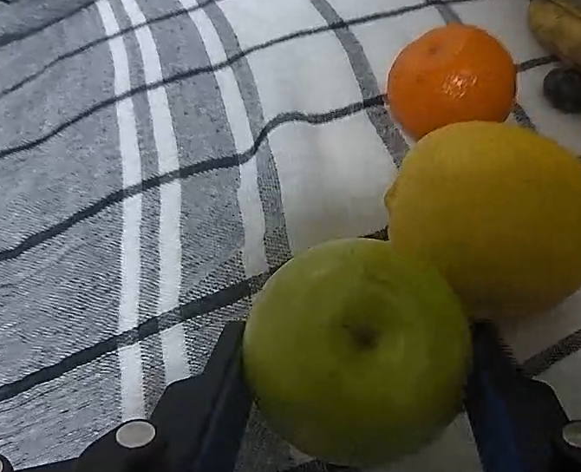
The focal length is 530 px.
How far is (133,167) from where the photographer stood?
0.694 feet

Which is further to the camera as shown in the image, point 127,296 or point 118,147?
point 118,147

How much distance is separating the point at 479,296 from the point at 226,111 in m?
0.139

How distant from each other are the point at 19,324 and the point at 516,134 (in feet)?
0.574

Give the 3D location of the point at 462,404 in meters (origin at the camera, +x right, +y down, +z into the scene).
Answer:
(0.033, 0.034, 0.098)

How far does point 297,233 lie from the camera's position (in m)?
0.178

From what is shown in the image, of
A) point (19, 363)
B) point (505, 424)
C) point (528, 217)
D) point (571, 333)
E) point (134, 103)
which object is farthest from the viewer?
point (134, 103)

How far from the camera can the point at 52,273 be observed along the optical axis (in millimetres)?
186

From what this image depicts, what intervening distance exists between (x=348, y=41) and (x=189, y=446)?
8.20 inches

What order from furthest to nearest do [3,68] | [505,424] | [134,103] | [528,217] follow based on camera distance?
1. [3,68]
2. [134,103]
3. [528,217]
4. [505,424]

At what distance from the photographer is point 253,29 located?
0.255m

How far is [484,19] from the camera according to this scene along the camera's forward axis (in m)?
0.237

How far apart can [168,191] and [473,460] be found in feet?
0.466

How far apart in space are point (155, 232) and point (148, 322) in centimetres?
3.6

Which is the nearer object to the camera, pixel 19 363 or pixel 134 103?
pixel 19 363

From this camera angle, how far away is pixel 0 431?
0.153 metres

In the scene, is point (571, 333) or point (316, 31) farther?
point (316, 31)

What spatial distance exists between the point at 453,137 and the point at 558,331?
0.224 feet

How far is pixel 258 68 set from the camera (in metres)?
0.234

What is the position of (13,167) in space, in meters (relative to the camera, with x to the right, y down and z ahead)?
(-0.130, -0.029, 0.224)

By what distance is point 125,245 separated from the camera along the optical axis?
19.0 cm

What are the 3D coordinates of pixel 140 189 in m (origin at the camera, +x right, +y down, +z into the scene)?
(-0.059, -0.017, 0.204)

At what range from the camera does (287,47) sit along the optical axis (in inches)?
9.53
